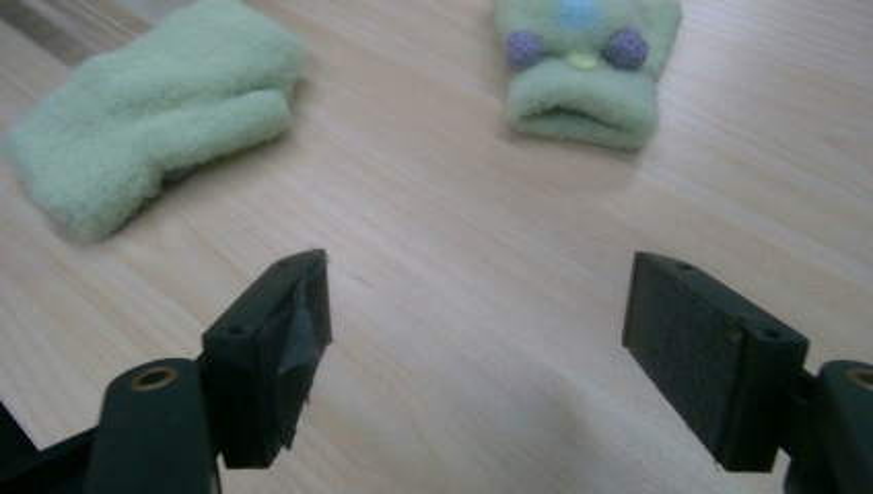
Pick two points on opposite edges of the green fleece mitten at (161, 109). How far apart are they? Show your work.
Physical span ≈ 13.0 cm
Endpoints: (29, 188), (289, 33)
Span in pixels = √((289 - 29)² + (188 - 33)²) = 303 px
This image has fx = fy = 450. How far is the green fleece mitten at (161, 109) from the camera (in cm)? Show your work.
Distance = focal length × physical span / span in pixels = 450 × 13.0 / 303 = 19.3 cm
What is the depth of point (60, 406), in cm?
13.3
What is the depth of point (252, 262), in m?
0.159
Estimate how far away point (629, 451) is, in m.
0.121
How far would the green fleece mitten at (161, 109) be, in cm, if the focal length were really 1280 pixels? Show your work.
Distance = focal length × physical span / span in pixels = 1280 × 13.0 / 303 = 54.9 cm
